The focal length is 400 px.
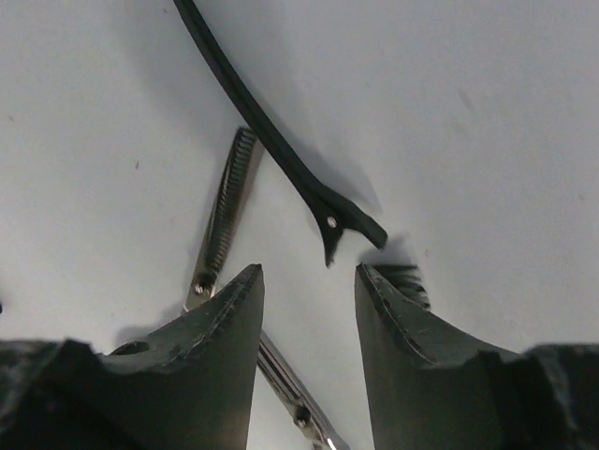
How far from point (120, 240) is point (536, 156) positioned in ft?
0.58

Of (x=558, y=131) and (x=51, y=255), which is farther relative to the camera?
(x=51, y=255)

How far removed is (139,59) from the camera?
154 mm

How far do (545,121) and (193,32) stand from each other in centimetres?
13.0

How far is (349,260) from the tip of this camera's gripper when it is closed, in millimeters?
28

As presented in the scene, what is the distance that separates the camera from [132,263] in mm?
187

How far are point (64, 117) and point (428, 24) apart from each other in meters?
0.15

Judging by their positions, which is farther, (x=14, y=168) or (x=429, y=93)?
(x=14, y=168)

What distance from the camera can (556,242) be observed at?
0.15 meters

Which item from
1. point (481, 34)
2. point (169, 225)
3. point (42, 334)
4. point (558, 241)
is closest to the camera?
point (481, 34)

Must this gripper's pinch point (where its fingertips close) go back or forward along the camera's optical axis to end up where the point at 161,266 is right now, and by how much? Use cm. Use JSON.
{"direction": "forward", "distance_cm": 3.6}

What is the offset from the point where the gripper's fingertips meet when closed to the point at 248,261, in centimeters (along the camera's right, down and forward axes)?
(-2.6, -0.2, 2.8)

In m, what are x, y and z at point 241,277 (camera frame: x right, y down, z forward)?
(-0.018, 0.016, 0.128)

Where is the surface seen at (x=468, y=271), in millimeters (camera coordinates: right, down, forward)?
(70, 19, 165)

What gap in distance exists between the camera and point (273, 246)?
0.570ft

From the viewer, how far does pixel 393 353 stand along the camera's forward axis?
7.8 cm

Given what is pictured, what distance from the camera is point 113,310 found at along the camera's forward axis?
0.20 metres

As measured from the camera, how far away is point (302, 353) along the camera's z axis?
191mm

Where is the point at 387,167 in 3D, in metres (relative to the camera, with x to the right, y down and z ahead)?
(0.034, -0.022, 0.155)

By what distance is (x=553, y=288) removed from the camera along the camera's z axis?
162 millimetres

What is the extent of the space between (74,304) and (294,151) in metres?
0.14

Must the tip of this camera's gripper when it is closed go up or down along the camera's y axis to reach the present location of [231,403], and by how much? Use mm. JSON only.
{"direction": "down", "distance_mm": 21}

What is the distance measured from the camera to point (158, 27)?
14.9cm

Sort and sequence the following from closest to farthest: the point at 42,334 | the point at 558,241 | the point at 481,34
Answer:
1. the point at 481,34
2. the point at 558,241
3. the point at 42,334

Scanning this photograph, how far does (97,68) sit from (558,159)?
17.8 cm

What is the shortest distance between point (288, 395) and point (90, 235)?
0.397 feet

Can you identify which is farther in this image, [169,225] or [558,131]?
[169,225]
